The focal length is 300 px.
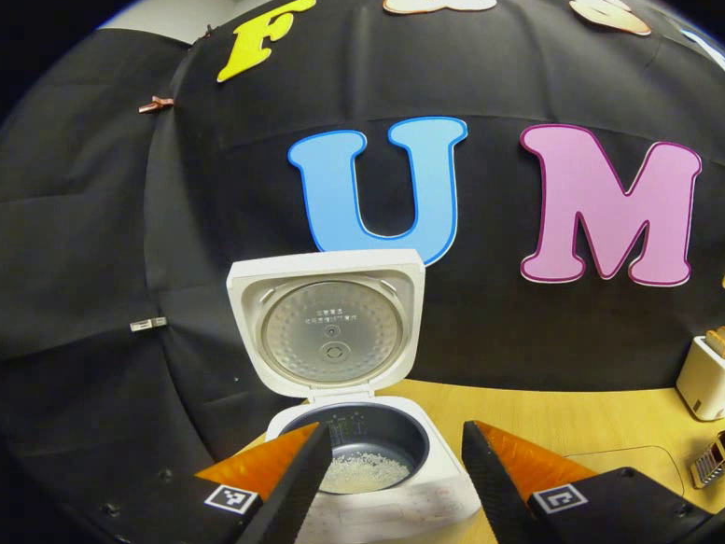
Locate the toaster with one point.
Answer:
[713,378]

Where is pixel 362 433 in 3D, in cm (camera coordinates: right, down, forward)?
(-0.7, 29.8, 42.4)

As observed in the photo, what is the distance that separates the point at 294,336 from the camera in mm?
378

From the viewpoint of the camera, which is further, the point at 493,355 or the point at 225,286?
the point at 225,286

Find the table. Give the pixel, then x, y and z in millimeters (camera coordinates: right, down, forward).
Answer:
(547,418), at (379, 343, 464)

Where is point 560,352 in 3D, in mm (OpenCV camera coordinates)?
(396, 179, 486)

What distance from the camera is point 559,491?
0.168 ft

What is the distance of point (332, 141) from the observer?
0.497 m

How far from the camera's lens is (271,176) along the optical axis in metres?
0.574

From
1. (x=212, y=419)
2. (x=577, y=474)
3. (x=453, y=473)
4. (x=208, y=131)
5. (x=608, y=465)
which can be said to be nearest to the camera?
(x=577, y=474)

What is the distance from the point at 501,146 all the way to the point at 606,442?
25.24 inches

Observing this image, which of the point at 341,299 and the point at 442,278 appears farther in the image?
the point at 442,278

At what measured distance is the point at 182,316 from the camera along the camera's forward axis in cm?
70.8

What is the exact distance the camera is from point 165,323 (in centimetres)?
67.7

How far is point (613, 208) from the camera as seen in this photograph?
34.3 cm

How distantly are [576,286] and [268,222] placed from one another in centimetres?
62.4

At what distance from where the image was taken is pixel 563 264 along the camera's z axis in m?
0.417

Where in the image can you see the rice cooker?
(380,501)

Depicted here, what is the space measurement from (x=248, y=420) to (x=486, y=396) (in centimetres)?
70.7

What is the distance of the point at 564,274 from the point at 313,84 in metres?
0.615
